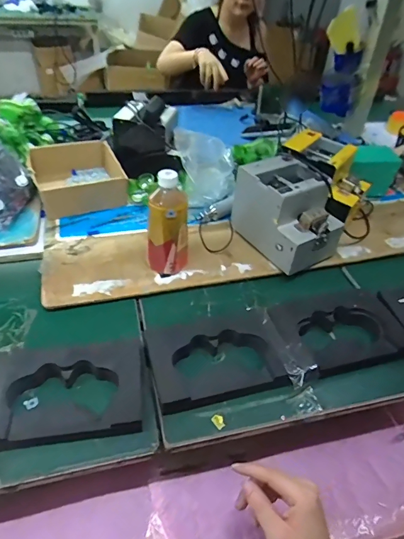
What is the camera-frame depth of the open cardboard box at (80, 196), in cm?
87.2
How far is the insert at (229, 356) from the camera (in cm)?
56.1
